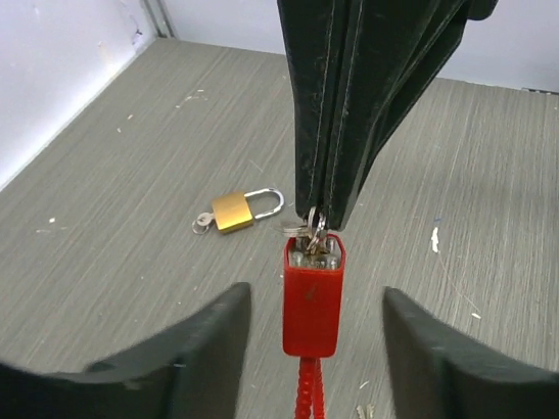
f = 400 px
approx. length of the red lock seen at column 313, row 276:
3.1 cm
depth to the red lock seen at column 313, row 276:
11.4 cm
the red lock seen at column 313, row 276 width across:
1.6 cm
